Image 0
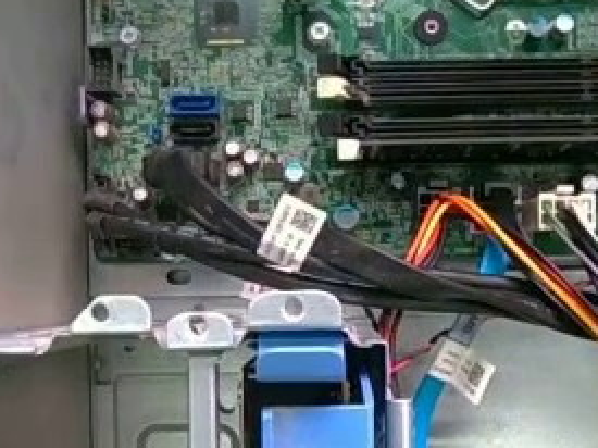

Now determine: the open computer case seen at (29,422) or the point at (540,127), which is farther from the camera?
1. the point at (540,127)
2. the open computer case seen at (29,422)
1
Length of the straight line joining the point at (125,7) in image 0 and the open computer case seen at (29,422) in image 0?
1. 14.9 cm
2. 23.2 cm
1
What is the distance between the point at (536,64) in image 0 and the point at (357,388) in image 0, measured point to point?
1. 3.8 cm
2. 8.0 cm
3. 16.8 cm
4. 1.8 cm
3
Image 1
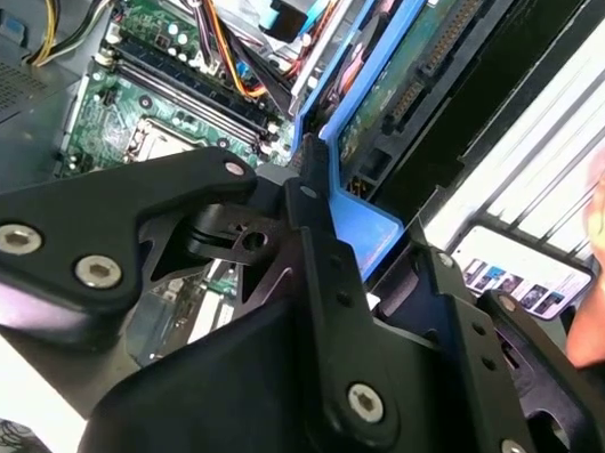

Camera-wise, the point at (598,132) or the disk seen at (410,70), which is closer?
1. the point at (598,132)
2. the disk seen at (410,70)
2
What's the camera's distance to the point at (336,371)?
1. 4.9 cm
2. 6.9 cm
2
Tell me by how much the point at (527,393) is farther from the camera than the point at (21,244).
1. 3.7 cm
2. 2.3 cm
1
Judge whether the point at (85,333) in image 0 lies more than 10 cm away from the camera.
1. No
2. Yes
2
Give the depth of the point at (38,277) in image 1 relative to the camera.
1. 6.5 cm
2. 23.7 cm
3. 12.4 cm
1
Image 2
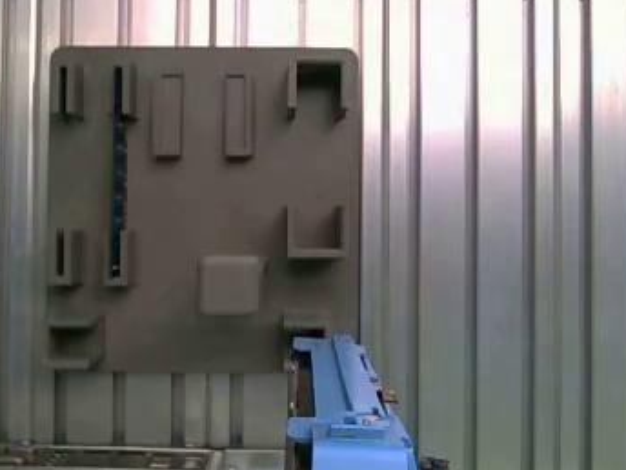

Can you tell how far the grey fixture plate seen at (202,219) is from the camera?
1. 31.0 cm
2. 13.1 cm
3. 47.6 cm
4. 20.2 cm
3
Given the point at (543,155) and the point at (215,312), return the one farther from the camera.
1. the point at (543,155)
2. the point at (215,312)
1
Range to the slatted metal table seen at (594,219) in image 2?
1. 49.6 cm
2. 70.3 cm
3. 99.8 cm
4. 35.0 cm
1
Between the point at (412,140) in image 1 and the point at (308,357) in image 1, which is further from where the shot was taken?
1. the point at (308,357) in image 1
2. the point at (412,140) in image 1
2
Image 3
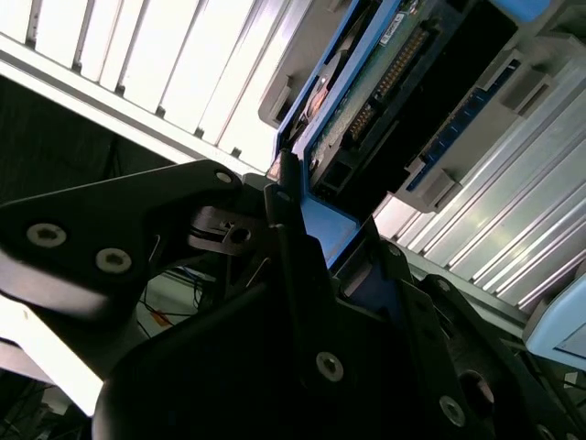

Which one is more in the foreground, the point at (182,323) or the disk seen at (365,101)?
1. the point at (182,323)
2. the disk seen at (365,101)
1
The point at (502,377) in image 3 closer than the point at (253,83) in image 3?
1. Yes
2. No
1
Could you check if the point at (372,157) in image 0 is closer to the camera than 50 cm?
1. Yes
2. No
1
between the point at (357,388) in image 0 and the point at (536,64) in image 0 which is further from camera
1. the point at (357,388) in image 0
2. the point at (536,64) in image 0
2
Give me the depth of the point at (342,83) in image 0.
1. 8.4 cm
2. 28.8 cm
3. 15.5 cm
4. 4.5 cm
2
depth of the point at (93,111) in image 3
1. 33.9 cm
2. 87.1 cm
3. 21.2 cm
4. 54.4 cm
1
